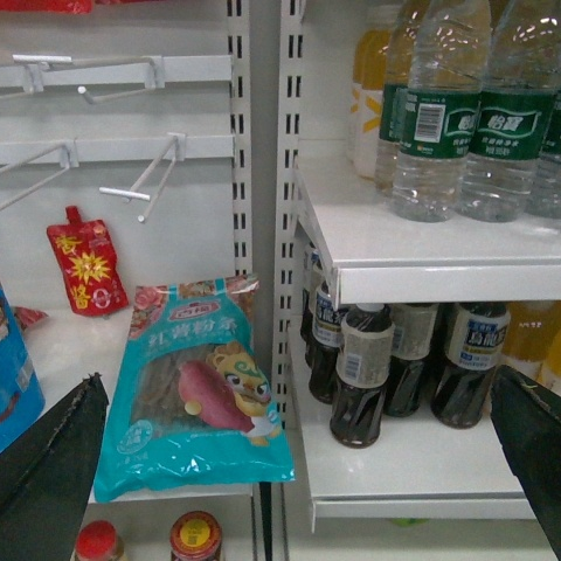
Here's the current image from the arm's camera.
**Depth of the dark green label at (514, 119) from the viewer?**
about 15.8 in

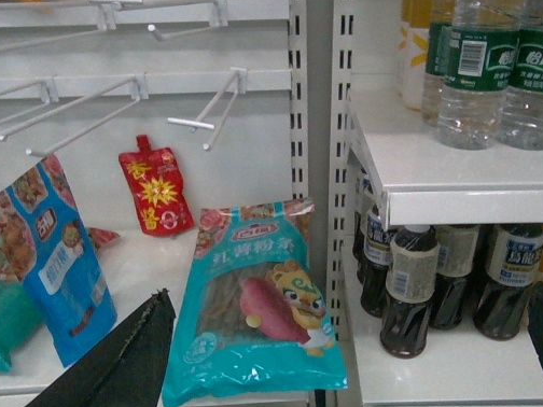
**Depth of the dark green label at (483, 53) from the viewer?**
about 15.8 in

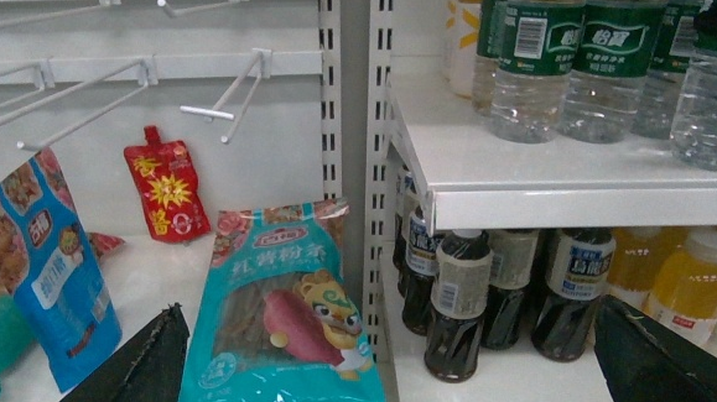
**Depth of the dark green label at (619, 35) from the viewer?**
about 15.8 in

